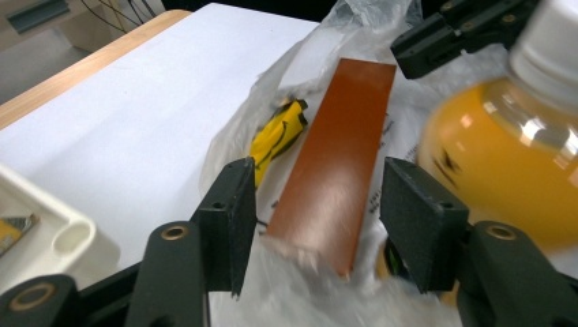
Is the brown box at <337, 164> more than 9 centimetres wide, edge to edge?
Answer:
No
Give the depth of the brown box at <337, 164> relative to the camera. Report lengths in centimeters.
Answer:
About 18.2 centimetres
